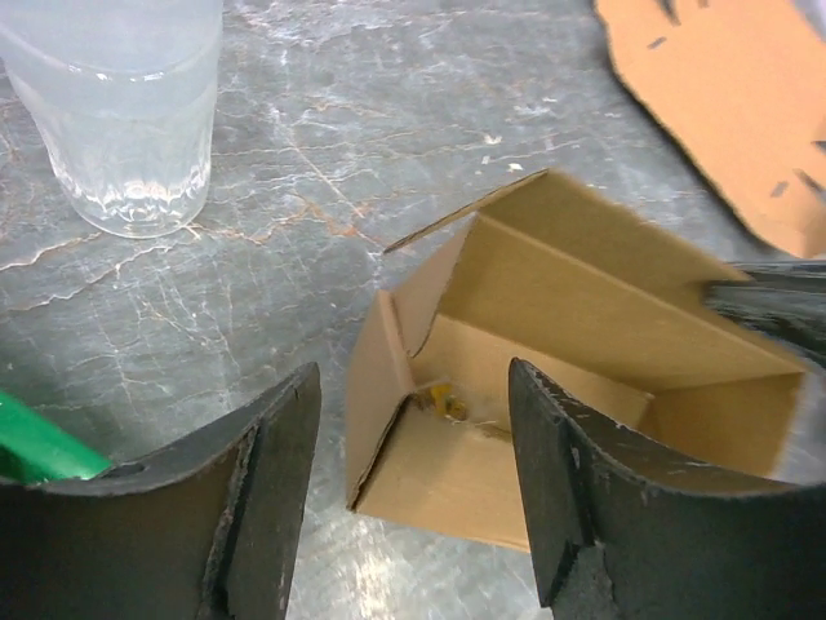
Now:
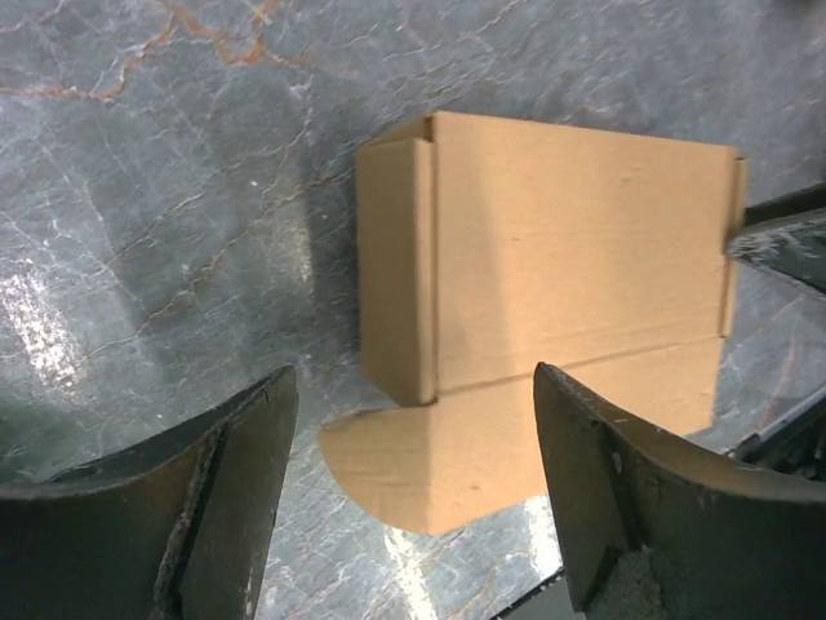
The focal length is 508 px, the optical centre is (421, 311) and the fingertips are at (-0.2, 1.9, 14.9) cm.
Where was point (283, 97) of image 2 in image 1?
[363, 257]
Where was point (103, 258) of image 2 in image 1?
[224, 332]
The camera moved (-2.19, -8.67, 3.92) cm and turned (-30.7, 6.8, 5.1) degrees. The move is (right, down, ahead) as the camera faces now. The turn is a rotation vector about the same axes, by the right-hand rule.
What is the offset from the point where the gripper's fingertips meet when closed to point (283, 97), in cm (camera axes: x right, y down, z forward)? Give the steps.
In image 1: (363, 257)
Lens distortion: small
With the camera's turn undone = (363, 257) rotated by (30.7, -6.8, -5.1) degrees = (257, -64)
Shift in y = -64 − 97 = -161 px
Pixels from centre = -64 − 311 = -375 px
Depth = (focal length × move down − pixels from centre × move ahead) / shift = (508 × (-8.67) − (-375) × 3.92) / (-161) = (-4404.36 − (-1470)) / (-161) = -2934.36 / (-161) = 18.2 cm
Right of the camera = (x − centre x) × depth / focal length = (283 − 421) × 18.2 / 508 = -4.9 cm
Down from the camera = (y − centre y) × depth / focal length = (97 − 311) × 18.2 / 508 = -7.7 cm
From the fingertips = (right, down, depth) − fingertips = (-4.9, -7.7, 18.2) − (-0.2, 1.9, 14.9) = (-4.7, -9.6, 3.3) cm
Would closing now pinch that exact spot? no
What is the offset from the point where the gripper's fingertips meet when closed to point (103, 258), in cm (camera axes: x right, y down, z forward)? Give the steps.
In image 1: (224, 332)
Lens distortion: small
With the camera's turn undone = (224, 332) rotated by (30.7, -6.8, -5.1) degrees = (108, 55)
Shift in y = 55 − 258 = -203 px
Pixels from centre = 55 − 311 = -256 px
Depth = (focal length × move down − pixels from centre × move ahead) / shift = (508 × (-8.67) − (-256) × 3.92) / (-203) = (-4404.36 − (-1003.52)) / (-203) = -3400.84 / (-203) = 16.8 cm
Right of the camera ≈ -10.7 cm
Down from the camera ≈ -1.7 cm
From the fingertips = (right, down, depth) − fingertips = (-10.7, -1.7, 16.8) − (-0.2, 1.9, 14.9) = (-10.5, -3.6, 1.9) cm
Would closing now pinch that exact spot? no
